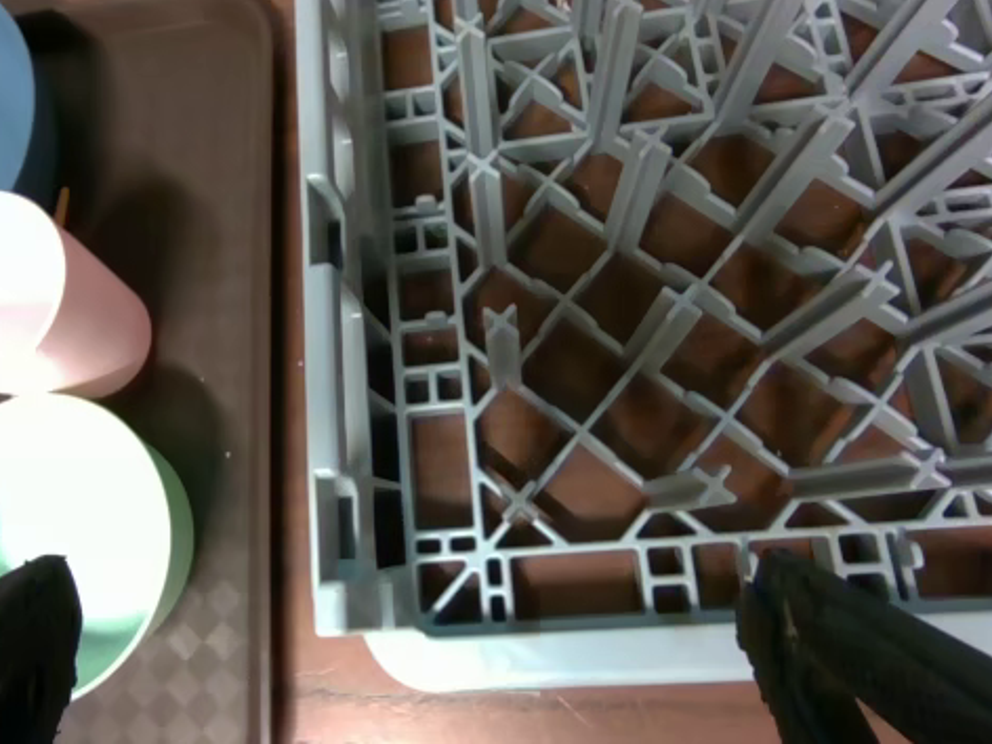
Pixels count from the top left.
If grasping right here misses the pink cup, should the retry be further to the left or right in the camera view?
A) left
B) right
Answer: A) left
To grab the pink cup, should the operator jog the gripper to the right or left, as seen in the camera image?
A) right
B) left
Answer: B) left
